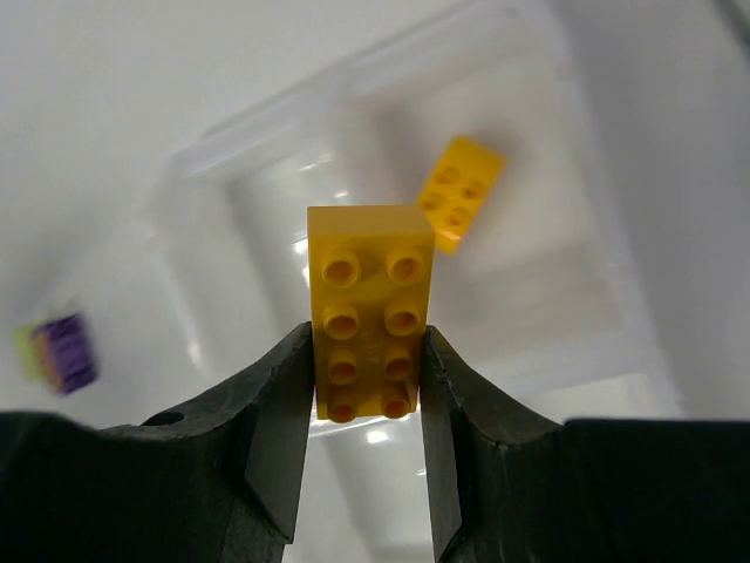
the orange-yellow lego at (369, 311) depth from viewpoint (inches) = 4.7
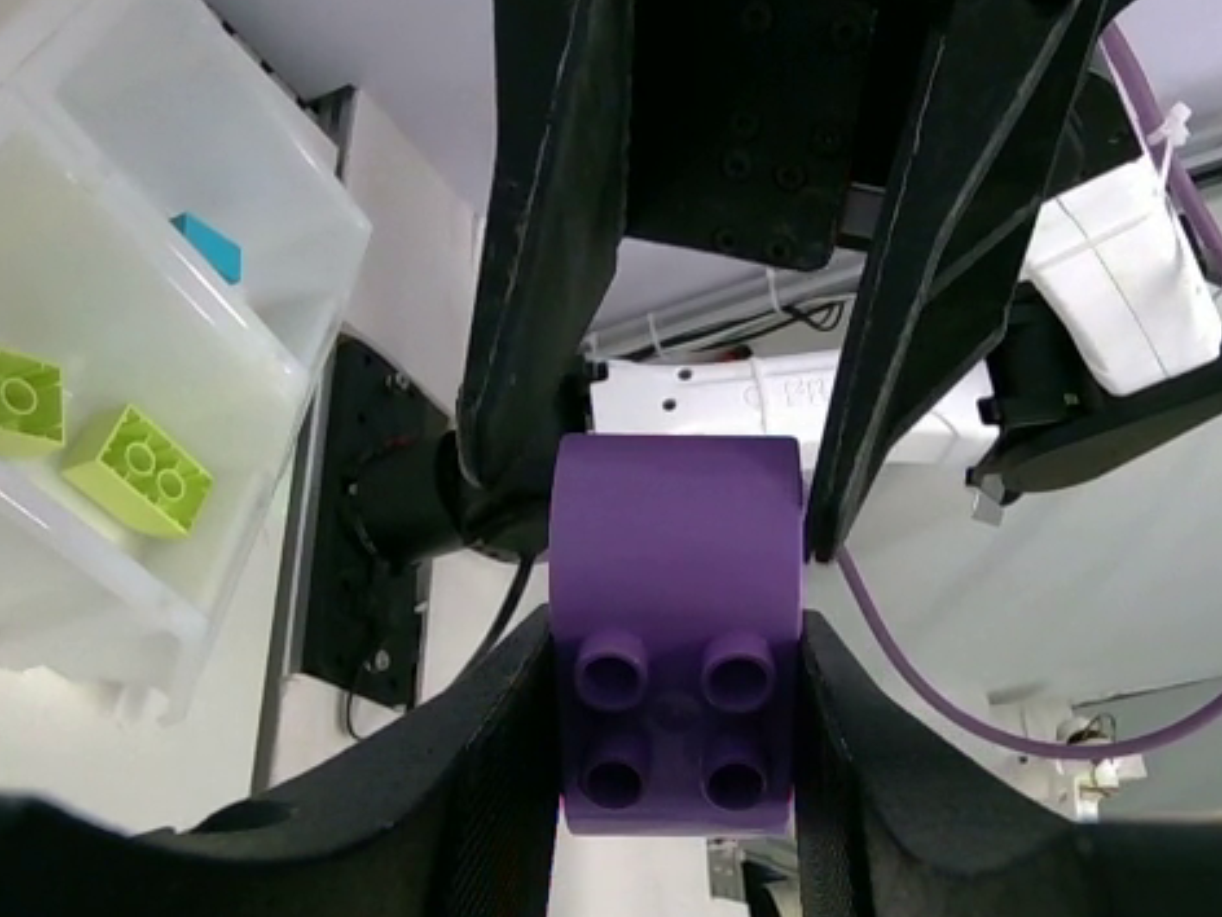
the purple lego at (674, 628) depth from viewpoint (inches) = 4.8
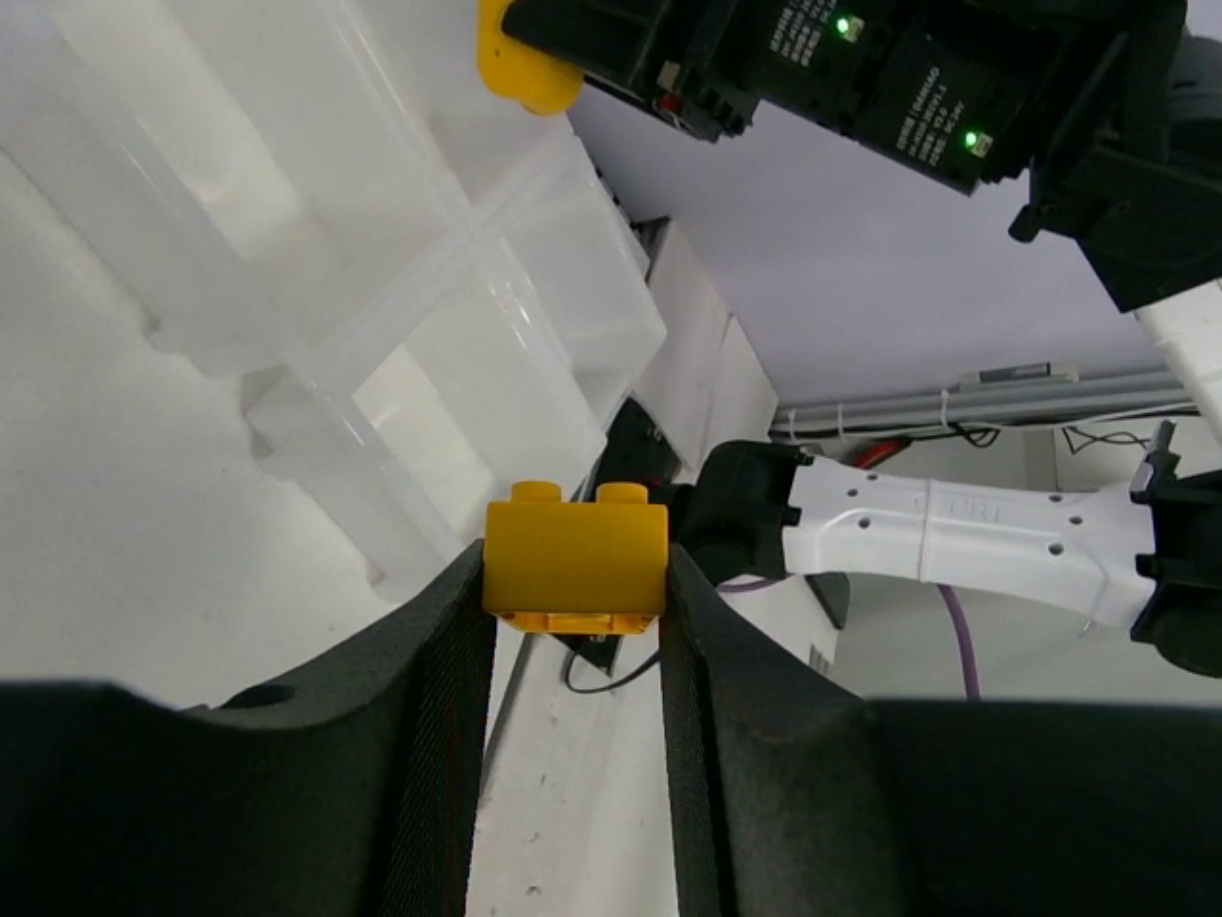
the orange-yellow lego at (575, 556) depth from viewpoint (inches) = 4.8
